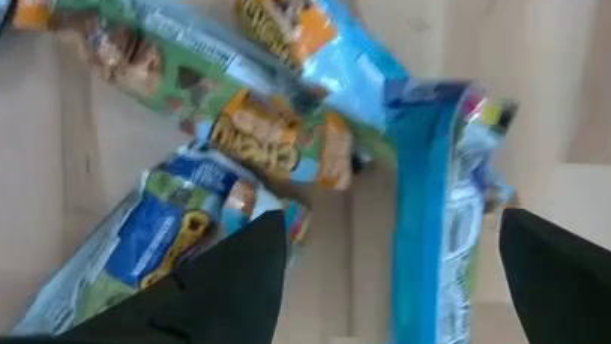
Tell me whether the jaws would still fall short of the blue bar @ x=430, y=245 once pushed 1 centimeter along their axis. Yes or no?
Yes
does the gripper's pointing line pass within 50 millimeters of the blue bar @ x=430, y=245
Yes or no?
Yes
